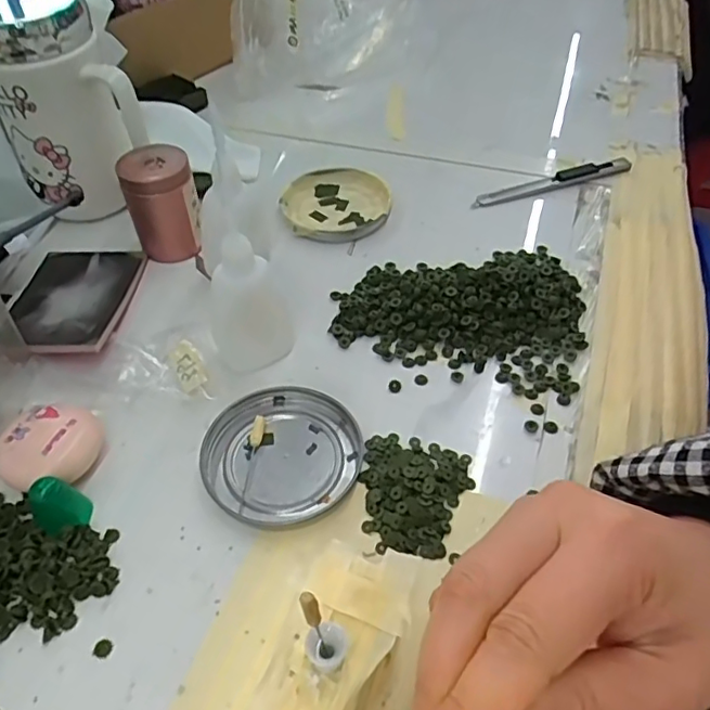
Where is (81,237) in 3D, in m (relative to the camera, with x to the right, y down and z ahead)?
(-0.189, -0.081, 0.429)

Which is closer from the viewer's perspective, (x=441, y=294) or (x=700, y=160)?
(x=441, y=294)

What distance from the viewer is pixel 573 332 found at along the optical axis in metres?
0.368

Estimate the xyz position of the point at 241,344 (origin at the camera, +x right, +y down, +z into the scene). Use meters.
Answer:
(-0.063, -0.006, 0.343)

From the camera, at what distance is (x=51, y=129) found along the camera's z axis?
0.400 metres

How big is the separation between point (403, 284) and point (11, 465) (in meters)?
0.235

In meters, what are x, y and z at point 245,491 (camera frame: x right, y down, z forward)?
(-0.054, 0.067, 0.305)

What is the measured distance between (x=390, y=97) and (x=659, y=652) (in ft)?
1.664

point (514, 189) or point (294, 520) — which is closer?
point (294, 520)

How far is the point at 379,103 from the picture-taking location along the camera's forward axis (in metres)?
0.584

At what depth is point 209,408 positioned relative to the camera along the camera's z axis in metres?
0.329

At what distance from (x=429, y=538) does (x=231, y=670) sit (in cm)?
10.1

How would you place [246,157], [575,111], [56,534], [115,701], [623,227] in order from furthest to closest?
[575,111], [246,157], [623,227], [56,534], [115,701]

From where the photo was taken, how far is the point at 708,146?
42.83 inches

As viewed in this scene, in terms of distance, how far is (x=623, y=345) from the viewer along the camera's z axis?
358 millimetres

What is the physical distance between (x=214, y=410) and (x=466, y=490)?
0.137 m

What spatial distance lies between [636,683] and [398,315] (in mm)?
238

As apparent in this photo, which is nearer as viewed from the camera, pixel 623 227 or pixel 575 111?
pixel 623 227

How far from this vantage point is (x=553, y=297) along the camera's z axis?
37.6 centimetres

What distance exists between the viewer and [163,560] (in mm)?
284

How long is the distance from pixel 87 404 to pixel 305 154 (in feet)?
0.940

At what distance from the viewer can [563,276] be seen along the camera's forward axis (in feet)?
1.307

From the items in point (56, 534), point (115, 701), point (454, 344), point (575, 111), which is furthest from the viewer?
point (575, 111)
